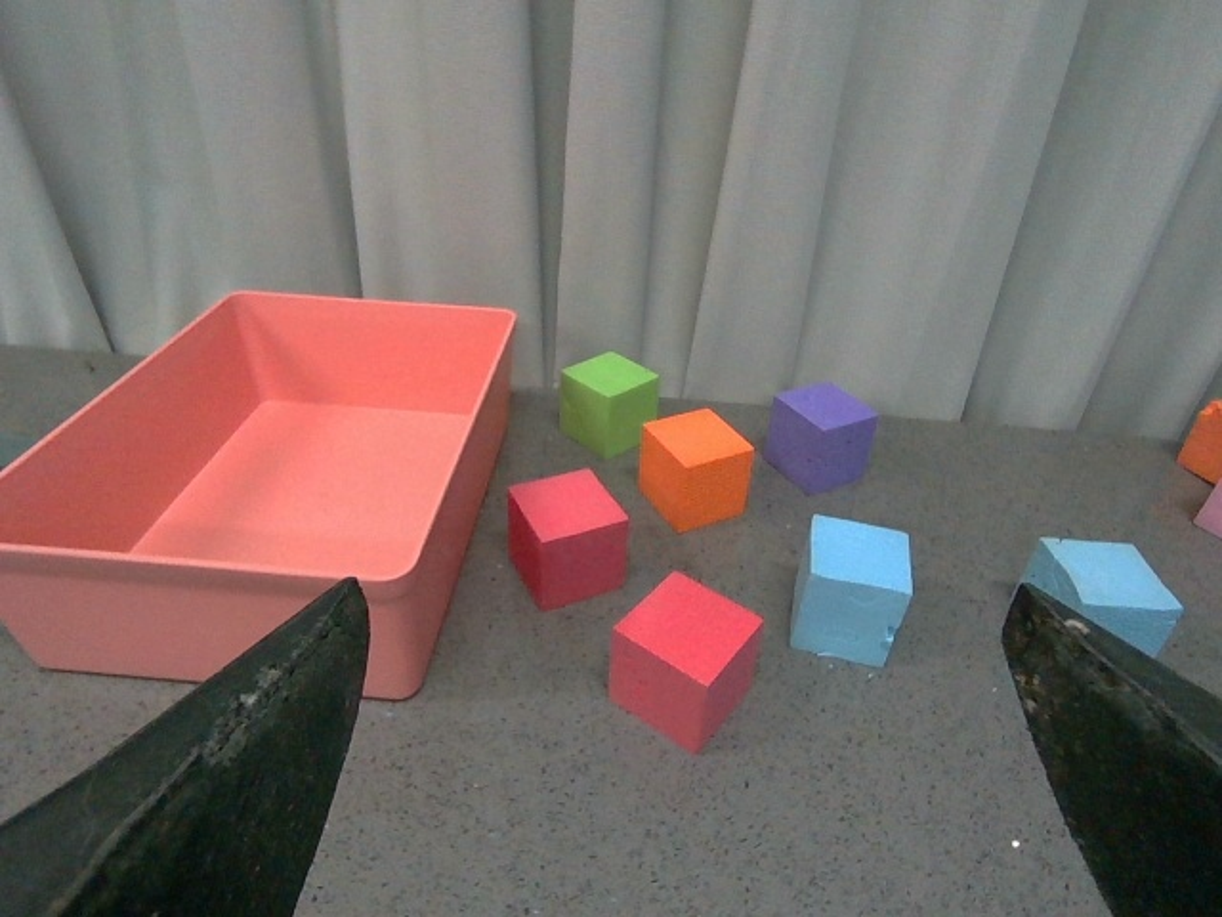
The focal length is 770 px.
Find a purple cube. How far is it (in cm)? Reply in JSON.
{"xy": [821, 430], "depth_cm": 58.2}
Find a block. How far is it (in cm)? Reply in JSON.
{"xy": [684, 648], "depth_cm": 39.3}
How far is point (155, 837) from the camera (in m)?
0.060
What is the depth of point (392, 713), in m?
0.417
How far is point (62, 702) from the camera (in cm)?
41.0
